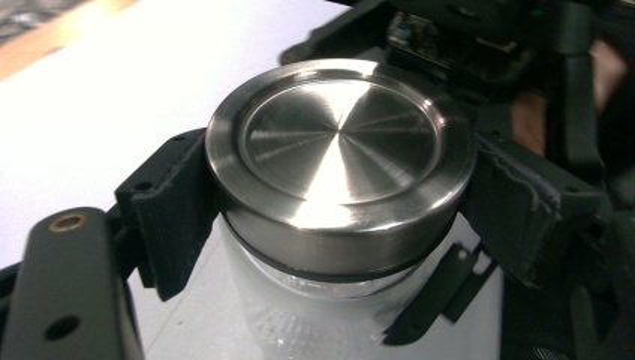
estimated width of the round steel lid at (340, 140) (mm) ... 69
